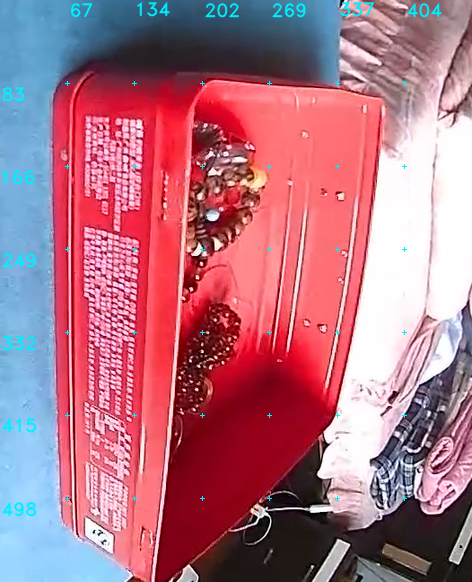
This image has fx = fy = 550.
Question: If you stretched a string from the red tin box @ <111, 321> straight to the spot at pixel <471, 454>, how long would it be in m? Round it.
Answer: Around 1.78 metres

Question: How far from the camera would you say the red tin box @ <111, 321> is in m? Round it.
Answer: Around 0.21 metres

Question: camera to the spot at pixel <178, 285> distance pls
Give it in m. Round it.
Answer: Around 0.19 metres

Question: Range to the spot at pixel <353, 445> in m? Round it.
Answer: Around 1.71 metres

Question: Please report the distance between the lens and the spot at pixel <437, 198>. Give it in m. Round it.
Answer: Around 1.17 metres

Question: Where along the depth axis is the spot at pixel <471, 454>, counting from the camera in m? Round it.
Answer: Around 1.68 metres

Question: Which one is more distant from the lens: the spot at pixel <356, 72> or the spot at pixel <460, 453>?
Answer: The spot at pixel <460, 453>

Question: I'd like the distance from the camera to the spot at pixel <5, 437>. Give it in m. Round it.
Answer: Around 0.23 metres

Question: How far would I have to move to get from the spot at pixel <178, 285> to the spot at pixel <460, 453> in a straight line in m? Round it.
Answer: Around 1.77 metres

